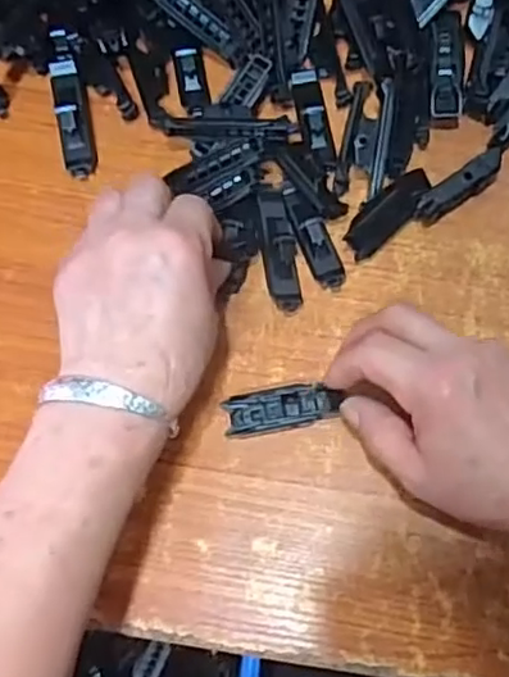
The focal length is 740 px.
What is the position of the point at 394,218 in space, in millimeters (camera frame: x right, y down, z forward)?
(87, -74, 448)

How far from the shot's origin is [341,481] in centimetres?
40.5

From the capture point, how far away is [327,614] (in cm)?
38.1

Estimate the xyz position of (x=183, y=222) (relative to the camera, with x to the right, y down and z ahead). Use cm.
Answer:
(-3.3, -5.7, 37.4)

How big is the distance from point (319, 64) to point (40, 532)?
0.344m

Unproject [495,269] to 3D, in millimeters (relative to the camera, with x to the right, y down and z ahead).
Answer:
(148, -42, 437)

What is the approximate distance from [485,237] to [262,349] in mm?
154

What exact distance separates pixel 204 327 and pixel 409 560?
165mm

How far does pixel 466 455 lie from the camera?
0.316 m

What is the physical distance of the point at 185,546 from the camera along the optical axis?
404 mm

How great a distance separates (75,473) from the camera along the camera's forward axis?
32.3cm

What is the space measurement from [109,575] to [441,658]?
178mm

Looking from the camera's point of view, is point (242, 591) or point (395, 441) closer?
point (395, 441)

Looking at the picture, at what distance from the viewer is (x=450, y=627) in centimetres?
37.3

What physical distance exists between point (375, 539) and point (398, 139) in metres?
0.243

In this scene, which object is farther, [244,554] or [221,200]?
[221,200]

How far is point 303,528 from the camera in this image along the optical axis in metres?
0.400

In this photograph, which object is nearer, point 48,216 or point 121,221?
point 121,221

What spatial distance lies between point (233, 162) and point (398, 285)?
0.125m

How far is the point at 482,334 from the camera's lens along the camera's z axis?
42.5cm

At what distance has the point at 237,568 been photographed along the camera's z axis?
39.7 cm

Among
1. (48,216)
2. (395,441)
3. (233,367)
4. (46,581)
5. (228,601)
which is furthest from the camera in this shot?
(48,216)

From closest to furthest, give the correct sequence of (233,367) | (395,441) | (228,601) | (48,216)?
(395,441) < (228,601) < (233,367) < (48,216)
